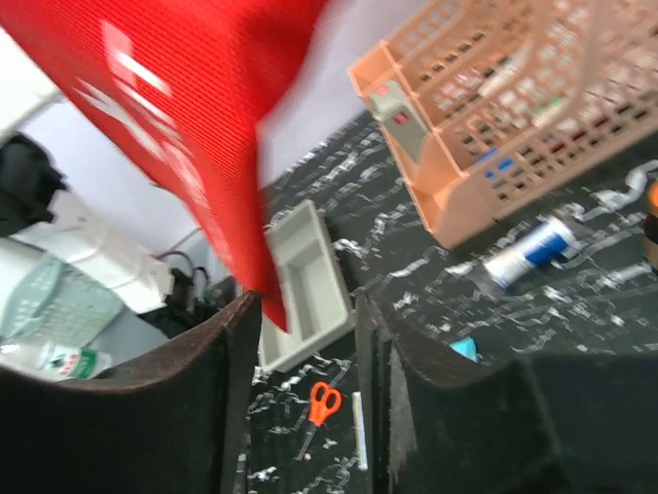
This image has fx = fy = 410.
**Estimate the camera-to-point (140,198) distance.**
roughly 833mm

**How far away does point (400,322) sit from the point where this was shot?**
roughly 107mm

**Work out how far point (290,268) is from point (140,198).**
roughly 421mm

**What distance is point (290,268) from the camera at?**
roughly 614mm

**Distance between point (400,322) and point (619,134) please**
roughly 409mm

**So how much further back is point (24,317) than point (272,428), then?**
roughly 427mm

